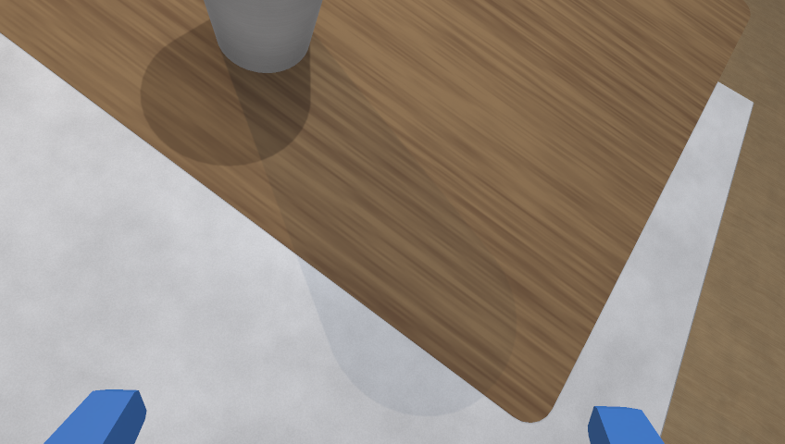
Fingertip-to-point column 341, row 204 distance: 24.4 centimetres.
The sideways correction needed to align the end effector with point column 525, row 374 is 7.8 centimetres right.
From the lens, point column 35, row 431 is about 26.1 centimetres away.
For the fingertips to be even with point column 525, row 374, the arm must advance 15.7 centimetres.
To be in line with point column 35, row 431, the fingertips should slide 17.1 centimetres left.
